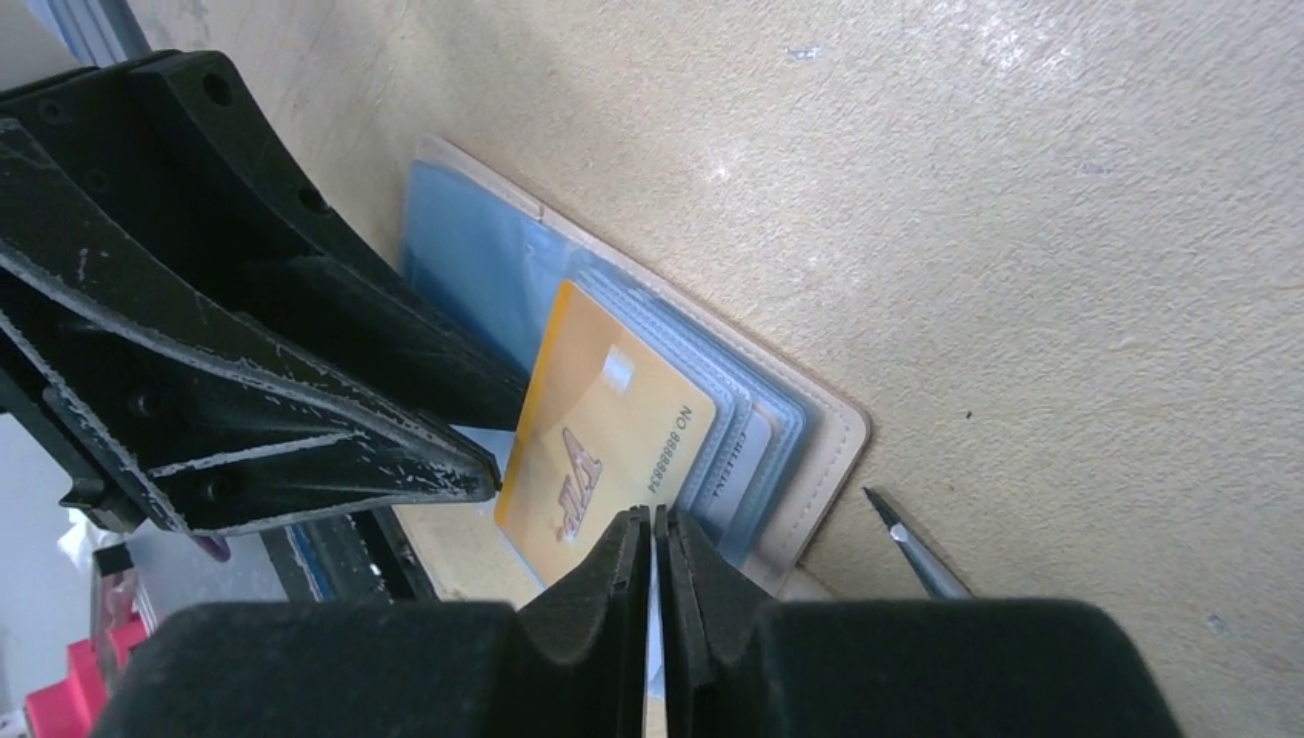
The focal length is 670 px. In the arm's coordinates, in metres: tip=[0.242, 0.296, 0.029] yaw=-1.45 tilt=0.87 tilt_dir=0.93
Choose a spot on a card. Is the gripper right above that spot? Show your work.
Card: at (617, 415)
Where the gripper would land: (668, 490)
Offset right in the picture ≈ -0.015 m
Offset up in the picture ≈ 0.014 m
Picture right, in the arm's axes = (cos(yaw), sin(yaw)) = (cos(-1.45), sin(-1.45)) = (0.121, -0.993)
Picture up, in the arm's axes = (-sin(yaw), cos(yaw)) = (0.993, 0.121)
Move = offset right × picture right + offset up × picture up = -0.015 × (0.121, -0.993) + 0.014 × (0.993, 0.121) = (0.012, 0.017) m
Target = tip + move = (0.242, 0.296) + (0.012, 0.017) = (0.254, 0.313) m
Distance to move = √(0.012² + 0.017²) = 0.021 m
Lined up (within 0.02 m)? 0.021 ≥ 0.02, so no
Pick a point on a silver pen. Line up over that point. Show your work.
Silver pen: at (938, 580)
Where the gripper would land: (668, 490)
Offset right in the picture ≈ 0.058 m
Offset up in the picture ≈ -0.004 m
Picture right, in the arm's axes = (cos(yaw), sin(yaw)) = (cos(-1.45), sin(-1.45)) = (0.121, -0.993)
Picture up, in the arm's axes = (-sin(yaw), cos(yaw)) = (0.993, 0.121)
Move = offset right × picture right + offset up × picture up = 0.058 × (0.121, -0.993) + (-0.004) × (0.993, 0.121) = (0.003, -0.058) m
Target = tip + move = (0.242, 0.296) + (0.003, -0.058) = (0.245, 0.238) m
Distance to move = √(0.003² + (-0.058)²) = 0.058 m
Lined up to begin with (within 0.02 m)? 0.058 ≥ 0.02, so no
